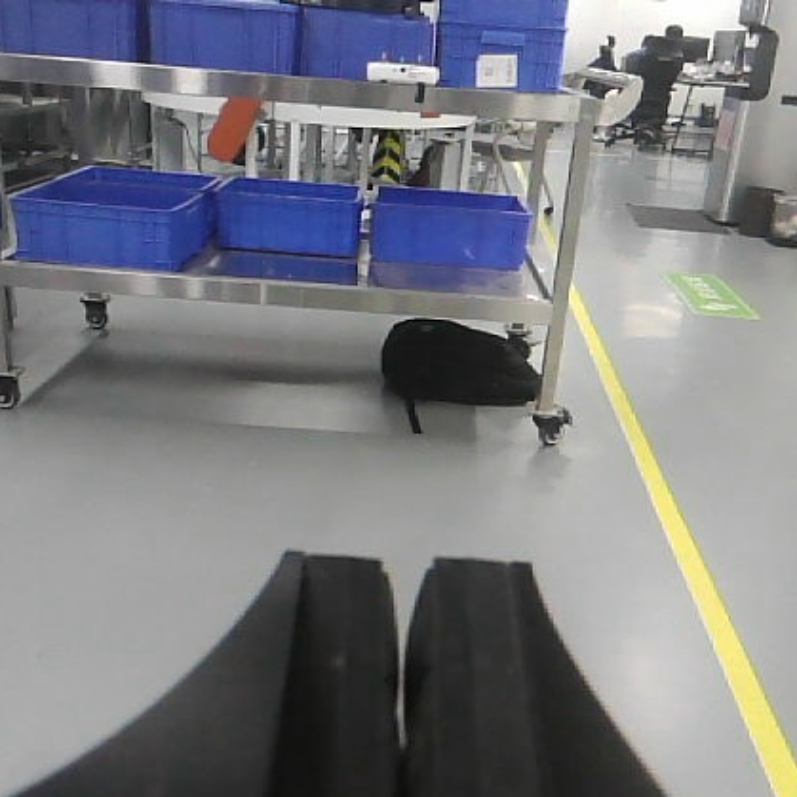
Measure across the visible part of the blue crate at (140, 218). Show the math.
Real span ≈ 53.3 cm
Endpoints: (13, 209), (214, 224)
Span in pixels = sqrt((214 - 13)^2 + (224 - 209)^2) = 202 px
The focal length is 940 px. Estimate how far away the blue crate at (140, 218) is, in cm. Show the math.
Distance = focal length * real span / span in pixels = 940 * 53.3 / 202 = 248.0 cm
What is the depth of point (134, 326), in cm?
323.0
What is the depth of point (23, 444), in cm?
229.2
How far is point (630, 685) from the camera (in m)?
1.57
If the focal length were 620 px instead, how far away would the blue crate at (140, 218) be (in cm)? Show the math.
Distance = focal length * real span / span in pixels = 620 * 53.3 / 202 = 163.6 cm
